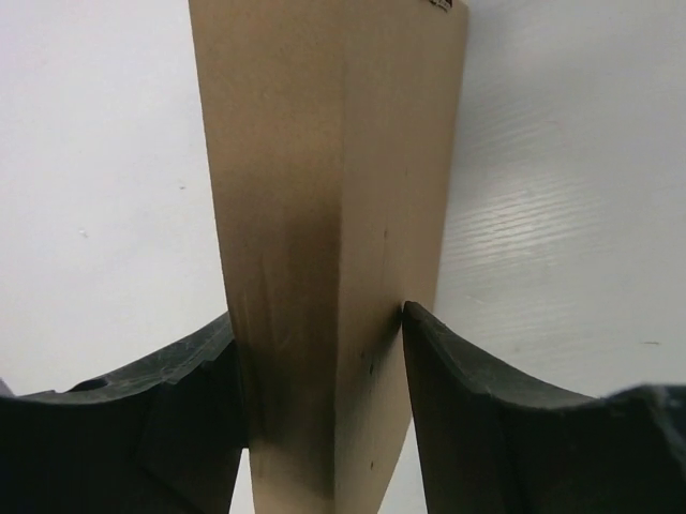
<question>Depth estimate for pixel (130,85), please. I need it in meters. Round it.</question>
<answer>Estimated at 0.23 metres.</answer>
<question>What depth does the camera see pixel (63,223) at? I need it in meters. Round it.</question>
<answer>Its depth is about 0.28 metres.</answer>
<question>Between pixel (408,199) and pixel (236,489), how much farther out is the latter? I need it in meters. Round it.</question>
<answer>My estimate is 0.24 metres.</answer>
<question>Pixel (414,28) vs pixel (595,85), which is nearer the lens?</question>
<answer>Pixel (414,28) is closer to the camera.</answer>
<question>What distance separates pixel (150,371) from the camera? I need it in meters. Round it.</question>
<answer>About 0.08 metres.</answer>
